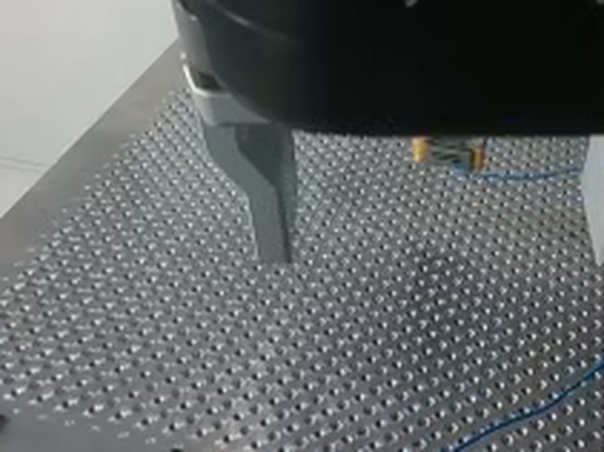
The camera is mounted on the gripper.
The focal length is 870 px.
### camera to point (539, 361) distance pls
67.2 centimeters.

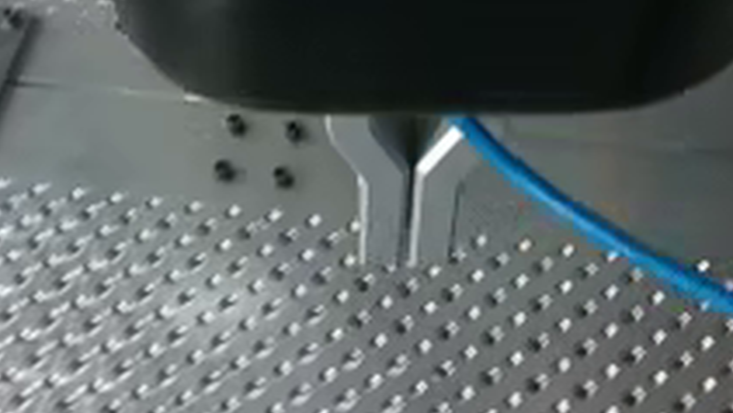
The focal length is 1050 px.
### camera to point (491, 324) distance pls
47.2 centimeters.

